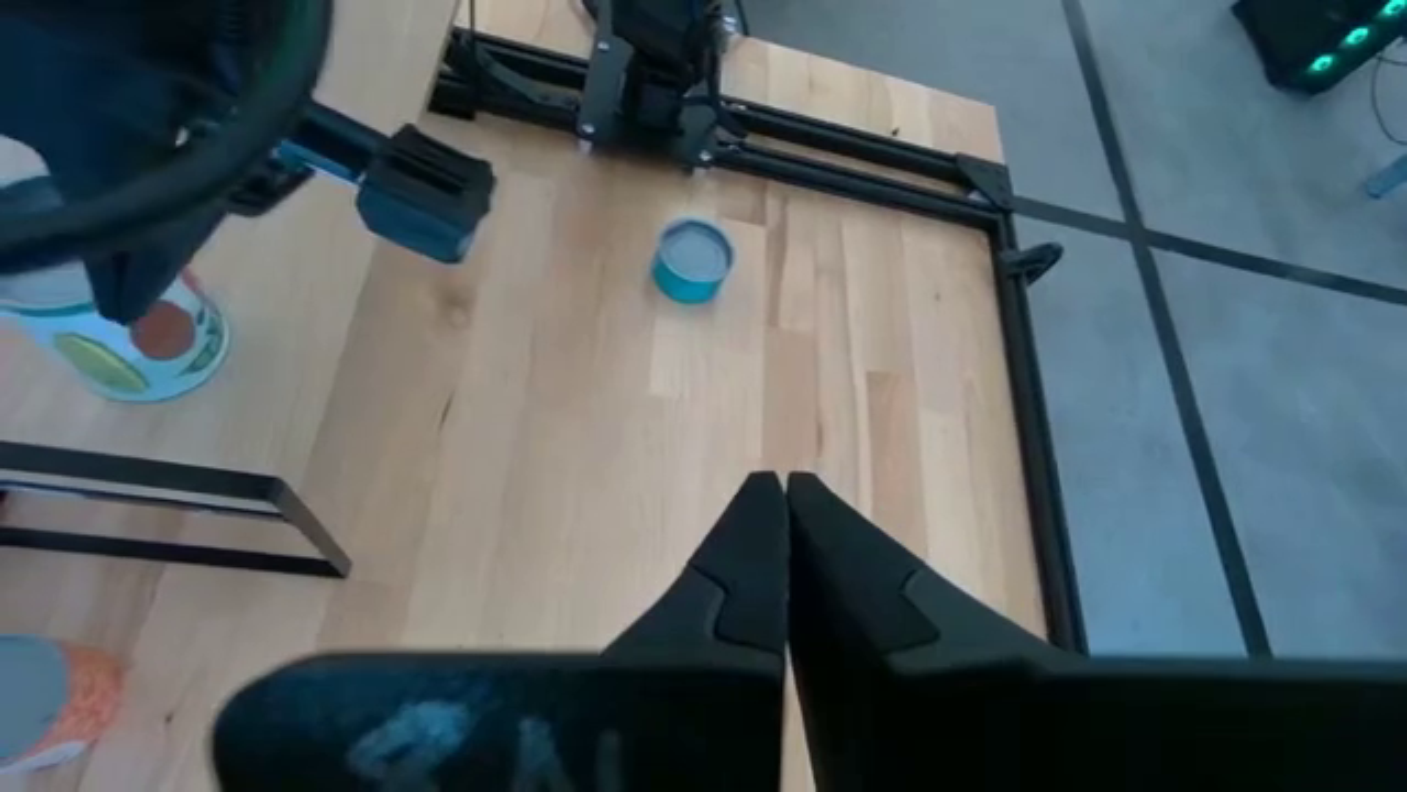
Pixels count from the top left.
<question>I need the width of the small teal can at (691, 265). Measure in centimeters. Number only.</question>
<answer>6.2</answer>
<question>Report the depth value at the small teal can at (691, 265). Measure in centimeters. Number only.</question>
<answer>58.4</answer>
